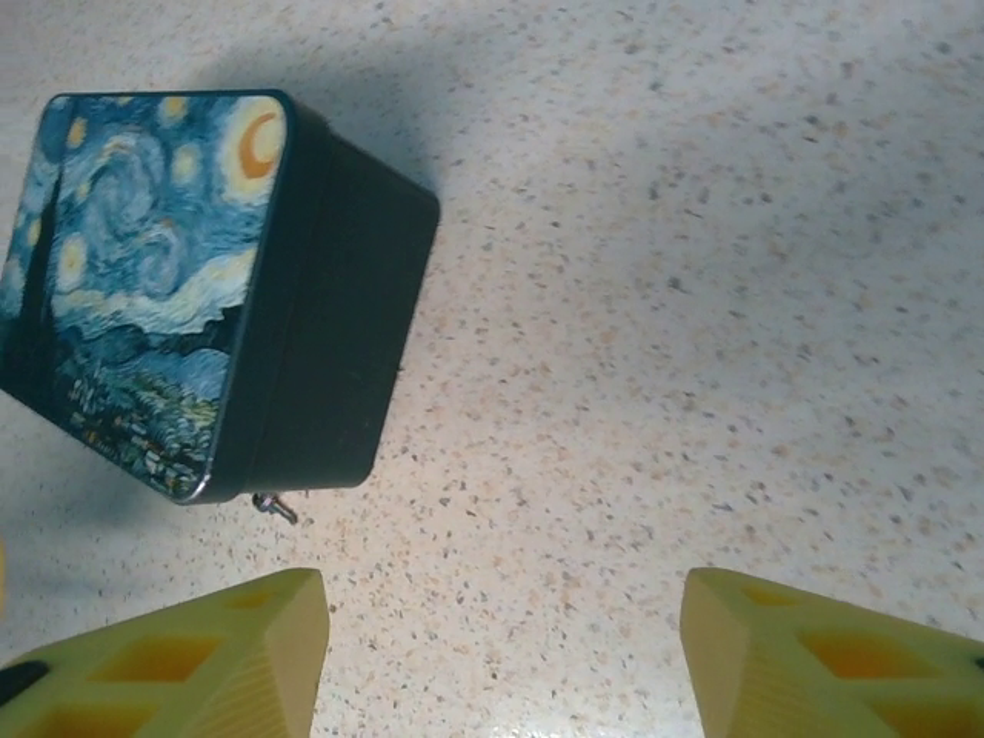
Relative to my fingers, the tin at (154,277) is on my left.
In this image, the depth of the tin at (154,277) is roughly 7.9 in.
